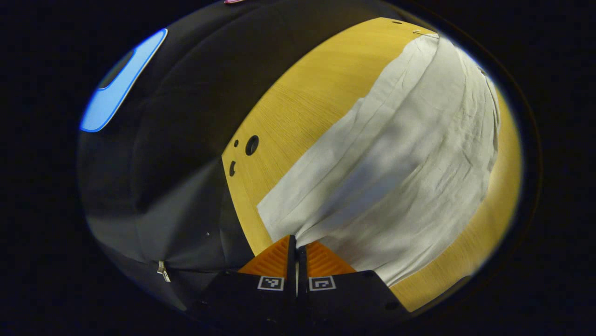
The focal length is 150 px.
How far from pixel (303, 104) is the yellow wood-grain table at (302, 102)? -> around 0.6 centimeters
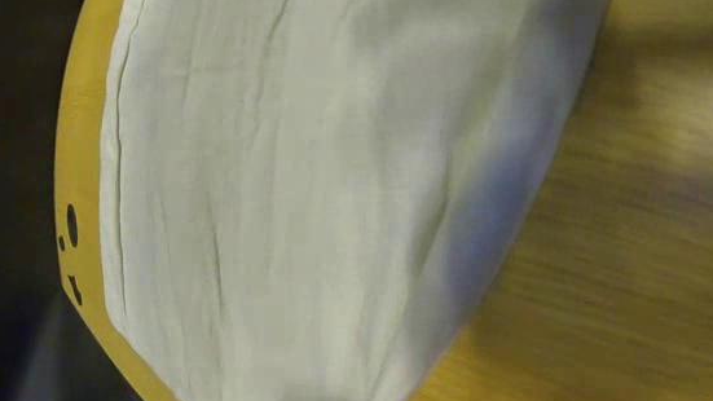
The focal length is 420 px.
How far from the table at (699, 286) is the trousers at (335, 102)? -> around 12.3 centimeters
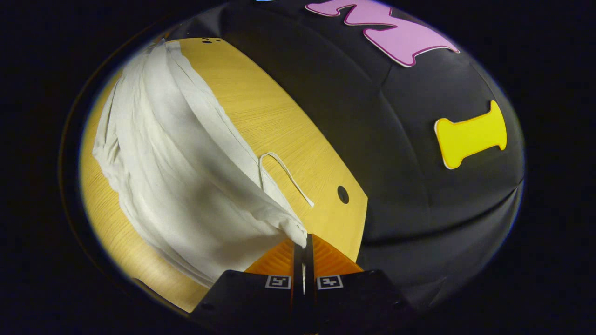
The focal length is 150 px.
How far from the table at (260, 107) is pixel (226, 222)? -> around 30.8 centimeters
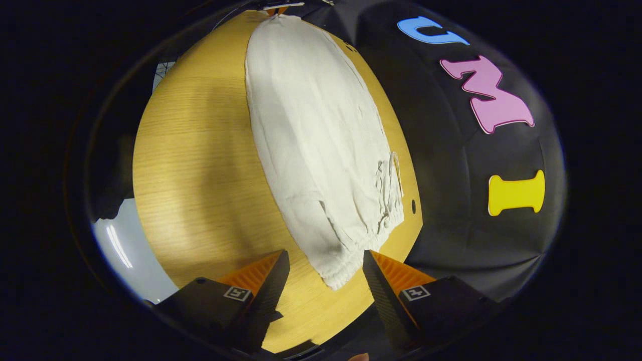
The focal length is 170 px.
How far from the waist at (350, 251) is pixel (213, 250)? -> around 17.1 centimeters
